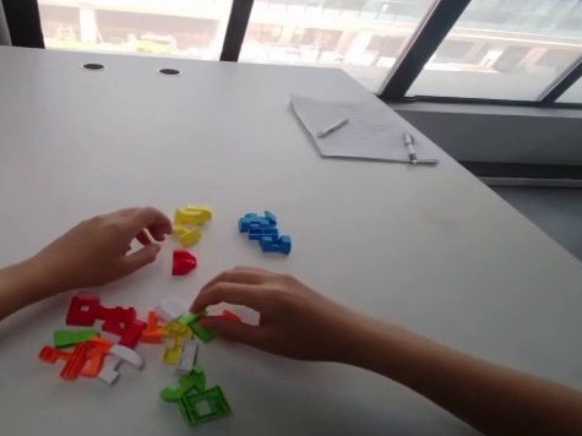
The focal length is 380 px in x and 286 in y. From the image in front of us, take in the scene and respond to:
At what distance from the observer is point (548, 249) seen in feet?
2.023

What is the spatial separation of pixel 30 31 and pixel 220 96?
3.452 ft

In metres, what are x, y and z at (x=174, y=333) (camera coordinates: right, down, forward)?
(-0.106, 0.141, 0.342)

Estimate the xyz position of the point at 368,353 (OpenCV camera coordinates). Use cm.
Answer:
(4.9, 12.9, 31.3)

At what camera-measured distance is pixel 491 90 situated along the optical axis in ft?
7.284

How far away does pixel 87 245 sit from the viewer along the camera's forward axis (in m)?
0.306

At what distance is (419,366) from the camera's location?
0.314 m

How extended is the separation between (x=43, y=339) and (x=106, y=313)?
0.061 meters

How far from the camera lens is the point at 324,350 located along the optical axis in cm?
31.5

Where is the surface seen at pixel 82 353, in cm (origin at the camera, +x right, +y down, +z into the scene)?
(-17.4, 15.6, 29.6)

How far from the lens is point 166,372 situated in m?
0.322

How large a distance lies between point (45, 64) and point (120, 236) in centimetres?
82.6

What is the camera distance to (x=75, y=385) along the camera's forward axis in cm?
28.2

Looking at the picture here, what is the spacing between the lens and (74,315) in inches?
12.91

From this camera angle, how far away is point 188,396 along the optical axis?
30.1 centimetres
